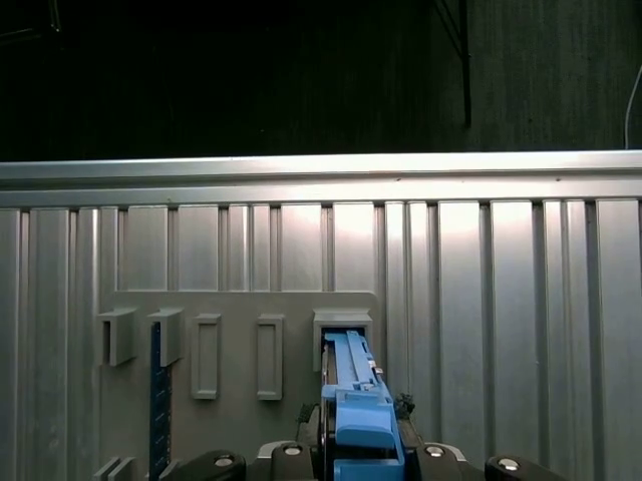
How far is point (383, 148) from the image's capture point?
3.463ft

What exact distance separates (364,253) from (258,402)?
133 mm

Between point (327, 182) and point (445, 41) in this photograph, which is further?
point (445, 41)

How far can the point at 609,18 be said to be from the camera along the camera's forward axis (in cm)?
105.3

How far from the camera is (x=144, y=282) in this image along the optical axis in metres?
0.297

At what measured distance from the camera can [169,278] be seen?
0.297 meters

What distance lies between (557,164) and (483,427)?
202 mm

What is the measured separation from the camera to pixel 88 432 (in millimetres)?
296

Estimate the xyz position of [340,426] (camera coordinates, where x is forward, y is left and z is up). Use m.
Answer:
(0.117, -0.006, -0.054)

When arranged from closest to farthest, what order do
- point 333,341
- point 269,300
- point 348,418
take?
point 348,418 < point 333,341 < point 269,300

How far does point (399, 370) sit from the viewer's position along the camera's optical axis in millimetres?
291

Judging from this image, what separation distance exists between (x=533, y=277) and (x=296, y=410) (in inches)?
7.83

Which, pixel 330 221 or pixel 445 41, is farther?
pixel 445 41

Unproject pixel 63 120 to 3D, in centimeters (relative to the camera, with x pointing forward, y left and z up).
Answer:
(110.9, 72.5, 35.0)

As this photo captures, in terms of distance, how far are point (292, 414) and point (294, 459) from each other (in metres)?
0.192

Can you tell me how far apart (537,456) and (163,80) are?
117.5cm

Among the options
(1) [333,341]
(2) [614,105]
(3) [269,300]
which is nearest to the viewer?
(1) [333,341]

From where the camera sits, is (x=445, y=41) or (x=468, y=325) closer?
(x=468, y=325)

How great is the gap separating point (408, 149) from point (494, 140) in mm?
226

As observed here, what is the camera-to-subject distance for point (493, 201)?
0.294m

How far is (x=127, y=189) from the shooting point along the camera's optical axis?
29.8cm

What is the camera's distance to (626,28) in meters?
1.050

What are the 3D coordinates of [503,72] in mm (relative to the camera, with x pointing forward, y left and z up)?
(1053, -488, 461)
